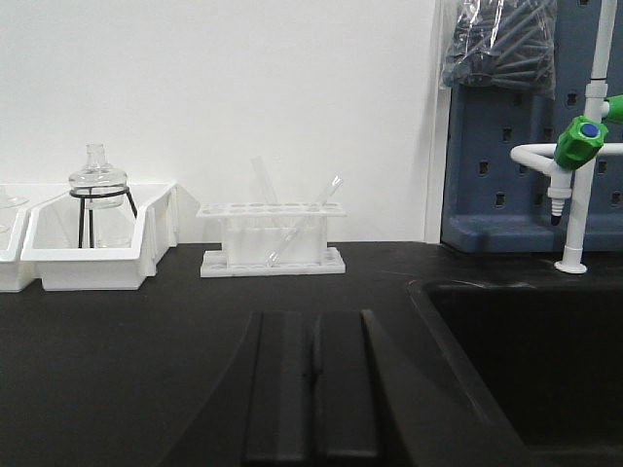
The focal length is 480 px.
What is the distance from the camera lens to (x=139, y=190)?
831 millimetres

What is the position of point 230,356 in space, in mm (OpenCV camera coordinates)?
(-86, 148, 514)

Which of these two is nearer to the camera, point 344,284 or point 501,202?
point 344,284

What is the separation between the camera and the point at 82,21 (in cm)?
77.8

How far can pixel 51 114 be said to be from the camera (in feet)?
2.671

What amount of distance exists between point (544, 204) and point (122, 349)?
0.717 m

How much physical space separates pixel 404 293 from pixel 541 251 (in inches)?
11.06

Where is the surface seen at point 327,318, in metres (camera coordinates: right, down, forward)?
(0.004, 0.023, 0.109)

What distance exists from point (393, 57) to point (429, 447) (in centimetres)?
81.4

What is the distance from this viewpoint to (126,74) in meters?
0.801

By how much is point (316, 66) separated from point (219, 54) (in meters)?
0.161

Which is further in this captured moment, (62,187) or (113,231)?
(62,187)

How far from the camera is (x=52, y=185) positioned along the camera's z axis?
0.834 meters

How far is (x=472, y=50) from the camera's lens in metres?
0.745

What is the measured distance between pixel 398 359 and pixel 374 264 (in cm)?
68.8

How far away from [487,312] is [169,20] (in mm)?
667

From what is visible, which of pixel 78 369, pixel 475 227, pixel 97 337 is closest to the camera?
pixel 78 369

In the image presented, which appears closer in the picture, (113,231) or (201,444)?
(201,444)

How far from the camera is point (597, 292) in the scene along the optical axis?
2.306ft

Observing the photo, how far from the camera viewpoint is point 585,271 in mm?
740

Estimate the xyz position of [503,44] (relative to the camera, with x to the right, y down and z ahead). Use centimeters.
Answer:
(29.2, -26.3, 73.9)

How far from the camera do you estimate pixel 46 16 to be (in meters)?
0.774

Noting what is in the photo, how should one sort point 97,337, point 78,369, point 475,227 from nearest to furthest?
point 78,369, point 97,337, point 475,227
